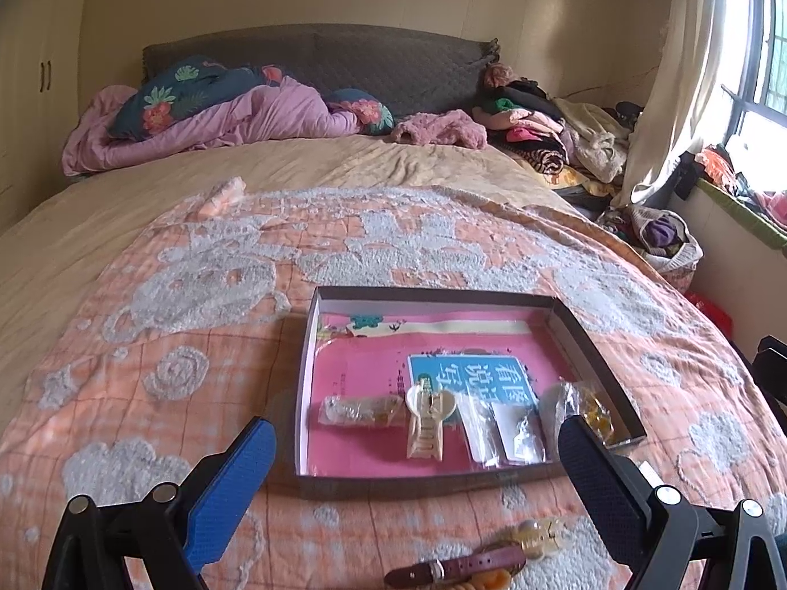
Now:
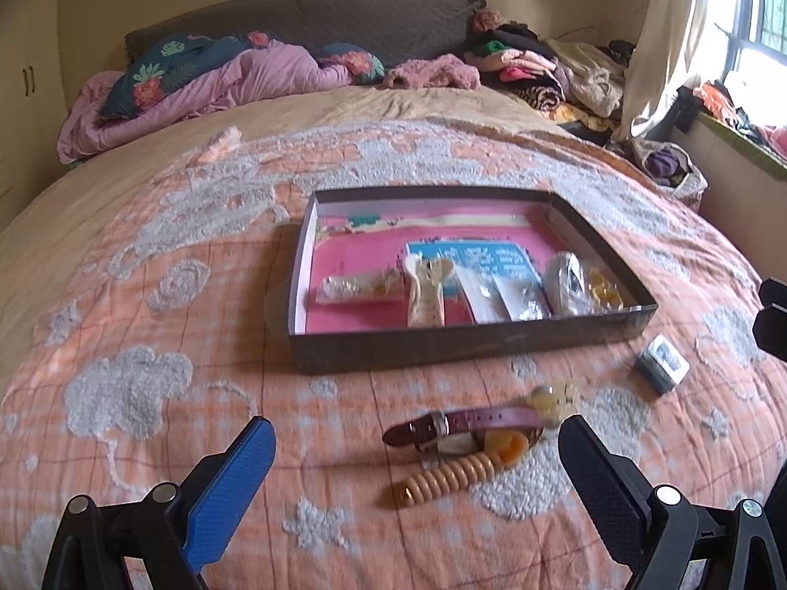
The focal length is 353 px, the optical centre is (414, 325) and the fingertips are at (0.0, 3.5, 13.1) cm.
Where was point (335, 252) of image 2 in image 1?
[337, 359]
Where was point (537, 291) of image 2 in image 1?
[532, 417]
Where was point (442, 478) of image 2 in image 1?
out of view
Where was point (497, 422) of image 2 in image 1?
[485, 565]
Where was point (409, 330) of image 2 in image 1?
[410, 476]
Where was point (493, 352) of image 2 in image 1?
[486, 486]
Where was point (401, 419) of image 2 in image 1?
[399, 553]
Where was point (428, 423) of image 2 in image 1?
[426, 570]
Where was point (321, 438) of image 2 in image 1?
[325, 564]
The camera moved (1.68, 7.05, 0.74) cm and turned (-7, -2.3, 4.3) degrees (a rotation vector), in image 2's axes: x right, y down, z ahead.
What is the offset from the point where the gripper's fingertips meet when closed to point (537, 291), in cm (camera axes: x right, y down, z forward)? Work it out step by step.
Same point in image 1: (532, 417)
Lens distortion: too large to triangulate
Estimated depth ≈ 29.2 cm
Right of the camera ≈ 10.7 cm
Down from the camera ≈ -2.9 cm
From the fingertips = (right, down, depth) - fingertips = (10.7, -2.9, 29.2) - (0.0, 3.5, 13.1) = (10.7, -6.4, 16.1) cm
Between the fingers? no
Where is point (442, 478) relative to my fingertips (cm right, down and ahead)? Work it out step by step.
Same point in image 1: out of view, so can't triangulate
Estimated depth ≈ 18.8 cm
Right of the camera ≈ 1.6 cm
Down from the camera ≈ 8.8 cm
From the fingertips = (right, down, depth) - fingertips = (1.6, 8.8, 18.8) - (0.0, 3.5, 13.1) = (1.6, 5.3, 5.7) cm
Between the fingers? no
